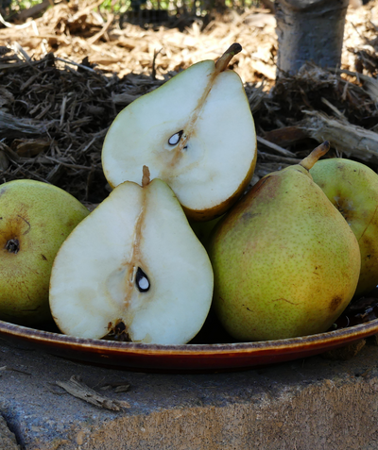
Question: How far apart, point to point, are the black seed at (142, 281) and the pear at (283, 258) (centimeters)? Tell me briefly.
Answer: Between the black seed at (142, 281) and the pear at (283, 258), the distance is 6.5 centimeters.

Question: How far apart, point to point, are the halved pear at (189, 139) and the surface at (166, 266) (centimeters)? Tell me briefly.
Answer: Between the halved pear at (189, 139) and the surface at (166, 266), the distance is 6.4 centimeters.

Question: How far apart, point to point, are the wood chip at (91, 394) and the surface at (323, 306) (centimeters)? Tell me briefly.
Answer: Between the wood chip at (91, 394) and the surface at (323, 306), the distance is 11.0 centimeters.

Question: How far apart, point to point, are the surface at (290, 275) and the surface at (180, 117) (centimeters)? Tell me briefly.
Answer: Between the surface at (290, 275) and the surface at (180, 117), the distance is 9.7 centimeters.

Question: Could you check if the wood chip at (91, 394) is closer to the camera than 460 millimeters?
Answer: Yes.

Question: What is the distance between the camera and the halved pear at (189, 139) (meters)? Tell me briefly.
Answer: Seen from the camera, the halved pear at (189, 139) lies at a depth of 0.362 meters.

